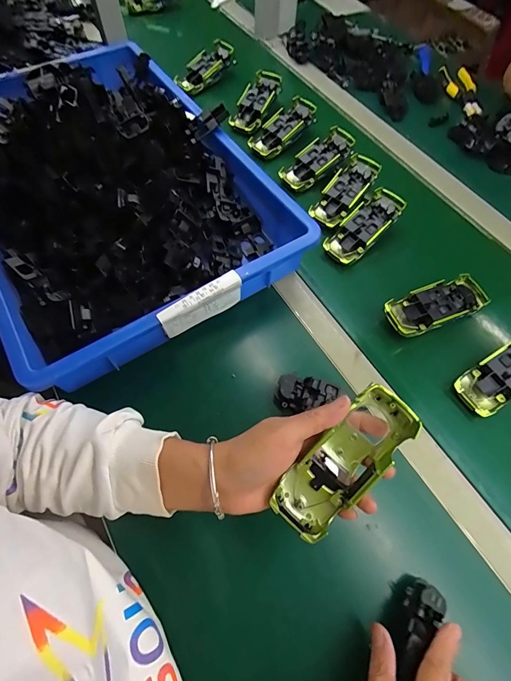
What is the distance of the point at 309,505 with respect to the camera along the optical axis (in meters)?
0.292

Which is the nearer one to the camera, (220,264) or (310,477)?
(310,477)

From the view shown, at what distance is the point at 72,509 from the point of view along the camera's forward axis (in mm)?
310

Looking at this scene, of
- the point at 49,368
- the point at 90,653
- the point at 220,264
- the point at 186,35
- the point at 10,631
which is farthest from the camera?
the point at 186,35

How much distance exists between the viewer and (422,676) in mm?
262

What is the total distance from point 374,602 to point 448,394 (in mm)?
243

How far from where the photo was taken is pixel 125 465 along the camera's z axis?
0.936ft

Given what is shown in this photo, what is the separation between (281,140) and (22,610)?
0.675 meters

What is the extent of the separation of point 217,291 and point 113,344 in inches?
4.78

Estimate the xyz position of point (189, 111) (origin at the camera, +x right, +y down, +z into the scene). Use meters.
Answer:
(-0.100, -0.345, 0.525)

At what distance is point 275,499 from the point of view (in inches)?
11.10

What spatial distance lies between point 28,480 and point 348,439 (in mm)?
270

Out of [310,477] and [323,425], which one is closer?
[323,425]

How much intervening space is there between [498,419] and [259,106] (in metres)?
0.643

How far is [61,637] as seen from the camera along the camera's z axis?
0.200 metres

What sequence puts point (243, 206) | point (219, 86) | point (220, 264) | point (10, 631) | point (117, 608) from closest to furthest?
point (10, 631) < point (117, 608) < point (220, 264) < point (243, 206) < point (219, 86)

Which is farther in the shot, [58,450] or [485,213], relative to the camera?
[485,213]

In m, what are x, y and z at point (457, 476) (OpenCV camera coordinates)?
(0.218, 0.147, 0.376)

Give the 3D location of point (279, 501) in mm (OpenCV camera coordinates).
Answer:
(20, 134, 289)

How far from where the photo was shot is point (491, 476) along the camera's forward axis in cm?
38.3

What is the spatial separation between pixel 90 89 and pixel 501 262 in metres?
0.763

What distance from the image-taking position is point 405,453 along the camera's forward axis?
15.21 inches

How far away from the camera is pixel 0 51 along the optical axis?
709mm
